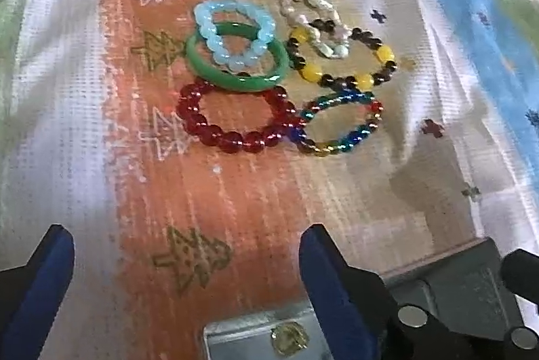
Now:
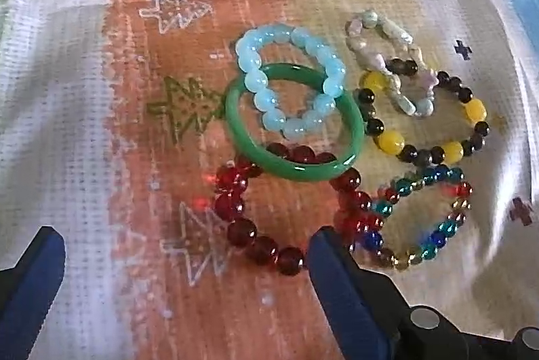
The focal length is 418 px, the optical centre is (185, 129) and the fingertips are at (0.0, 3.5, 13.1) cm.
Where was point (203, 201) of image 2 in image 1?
[170, 108]
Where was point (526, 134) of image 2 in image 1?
[435, 74]
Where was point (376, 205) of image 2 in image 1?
[300, 112]
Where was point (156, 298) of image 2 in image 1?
[135, 169]
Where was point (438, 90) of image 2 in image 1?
[352, 39]
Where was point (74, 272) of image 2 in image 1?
[75, 148]
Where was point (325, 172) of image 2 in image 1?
[257, 83]
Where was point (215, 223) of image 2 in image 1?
[178, 122]
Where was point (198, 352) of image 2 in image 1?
[165, 206]
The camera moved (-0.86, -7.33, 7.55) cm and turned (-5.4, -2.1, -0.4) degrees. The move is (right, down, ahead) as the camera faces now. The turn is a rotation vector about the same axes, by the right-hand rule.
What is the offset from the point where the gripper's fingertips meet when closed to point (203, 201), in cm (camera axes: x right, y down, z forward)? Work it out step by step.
Same point in image 1: (170, 108)
Lens distortion: small
With the camera's turn undone = (170, 108) rotated by (5.4, 2.1, 0.4) degrees = (186, 68)
Parallax in y = 68 - 201 = -133 px
Pixels from centre = 68 - 129 = -61 px
Depth = (focal length · move down - pixels from centre · move ahead) / parallax = (418 · (-7.33) - (-61) · 7.55) / (-133) = (-3063.94 - (-460.55)) / (-133) = -2603.39 / (-133) = 19.6 cm
Right of the camera = (x - centre x) · depth / focal length = (203 - 185) · 19.6 / 418 = 0.8 cm
Down from the camera = (y - centre y) · depth / focal length = (201 - 129) · 19.6 / 418 = 3.4 cm
Offset = (right, down, depth) - fingertips = (0.8, 3.4, 19.6) - (0.0, 3.5, 13.1) = (0.8, -0.1, 6.5) cm
Between the fingers? no
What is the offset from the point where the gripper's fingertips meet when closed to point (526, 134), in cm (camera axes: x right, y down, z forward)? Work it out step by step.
Same point in image 1: (435, 74)
Lens distortion: too large to triangulate
Depth ≈ 20.6 cm
Right of the camera ≈ 22.3 cm
Down from the camera ≈ 0.3 cm
Offset = (right, down, depth) - fingertips = (22.3, 0.3, 20.6) - (0.0, 3.5, 13.1) = (22.3, -3.2, 7.5) cm
Between the fingers? no
